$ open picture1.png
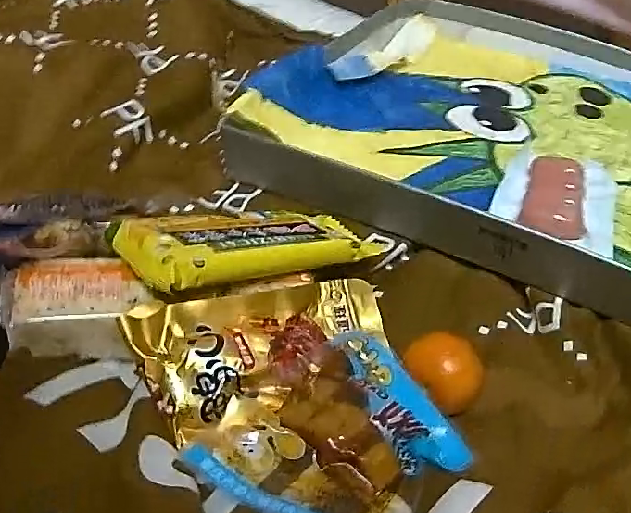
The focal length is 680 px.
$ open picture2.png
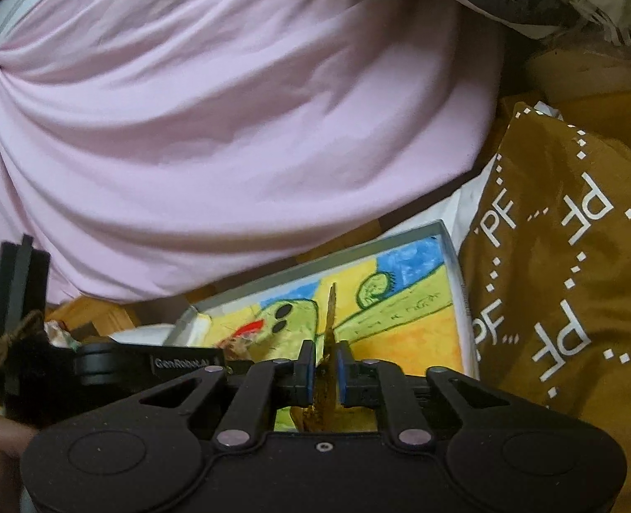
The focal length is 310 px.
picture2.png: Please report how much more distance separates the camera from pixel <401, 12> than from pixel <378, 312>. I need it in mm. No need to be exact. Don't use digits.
fifty-eight millimetres

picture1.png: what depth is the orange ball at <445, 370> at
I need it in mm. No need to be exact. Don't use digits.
two hundred fifty-six millimetres

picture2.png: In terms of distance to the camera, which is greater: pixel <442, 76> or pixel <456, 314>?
pixel <442, 76>

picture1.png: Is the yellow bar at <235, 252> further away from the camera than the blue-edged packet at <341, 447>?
yes

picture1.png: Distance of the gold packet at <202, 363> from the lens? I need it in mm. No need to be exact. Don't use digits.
two hundred forty-three millimetres

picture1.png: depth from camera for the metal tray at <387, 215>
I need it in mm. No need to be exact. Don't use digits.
three hundred forty-one millimetres

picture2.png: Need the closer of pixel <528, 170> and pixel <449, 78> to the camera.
pixel <528, 170>

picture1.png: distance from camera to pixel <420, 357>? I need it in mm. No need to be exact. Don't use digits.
two hundred sixty-two millimetres

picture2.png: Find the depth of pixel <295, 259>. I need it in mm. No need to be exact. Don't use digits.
three hundred eighty-four millimetres

